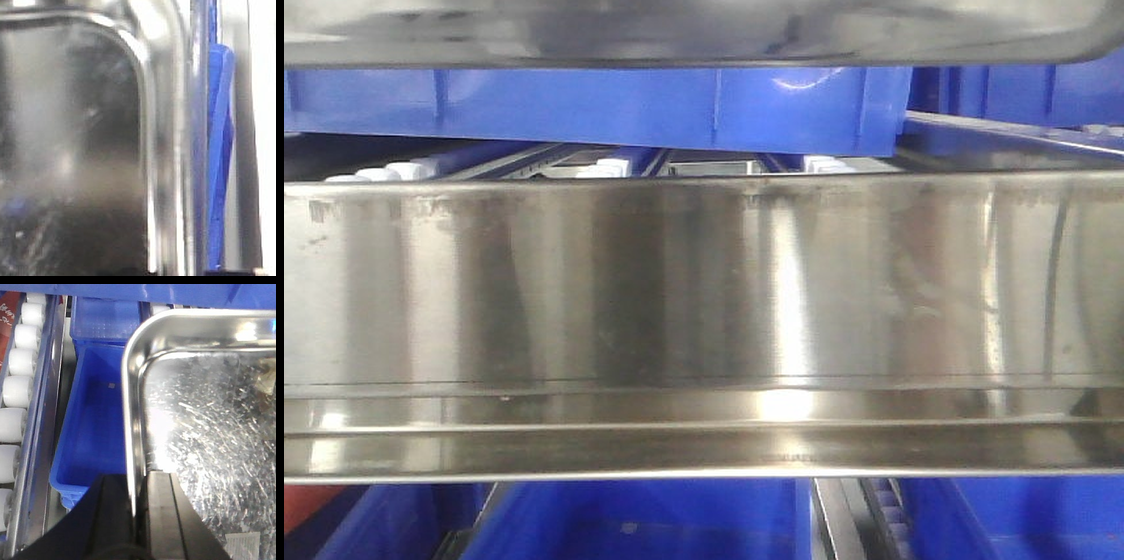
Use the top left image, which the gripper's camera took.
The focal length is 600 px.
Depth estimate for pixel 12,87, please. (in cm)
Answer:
21.5
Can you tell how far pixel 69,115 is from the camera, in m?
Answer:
0.207
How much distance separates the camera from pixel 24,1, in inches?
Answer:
8.5
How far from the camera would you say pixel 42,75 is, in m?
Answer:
0.213
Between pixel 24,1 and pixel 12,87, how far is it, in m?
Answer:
0.031
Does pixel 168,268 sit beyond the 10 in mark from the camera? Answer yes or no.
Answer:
No.
